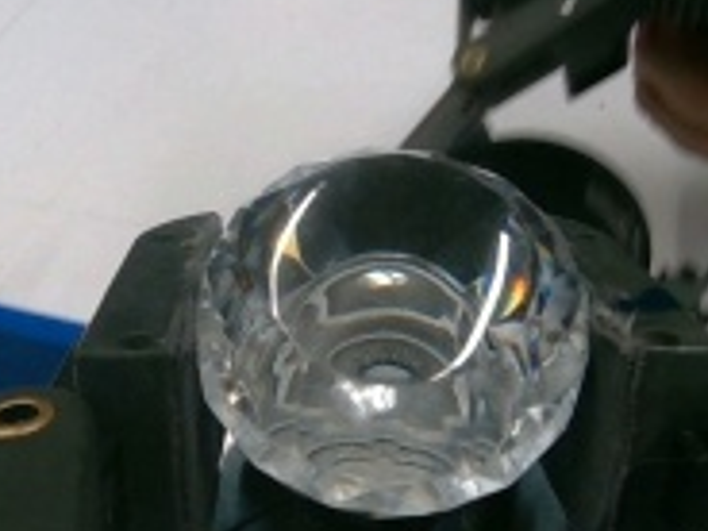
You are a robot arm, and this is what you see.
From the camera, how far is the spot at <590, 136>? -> Looks like 12.8 inches.
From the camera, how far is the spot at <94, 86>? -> Looks like 13.9 inches.
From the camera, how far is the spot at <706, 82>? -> Looks like 8.3 inches.
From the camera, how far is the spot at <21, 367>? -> Looks like 9.5 inches.
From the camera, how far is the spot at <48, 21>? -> Looks like 15.1 inches.
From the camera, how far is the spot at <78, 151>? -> Looks like 12.8 inches.
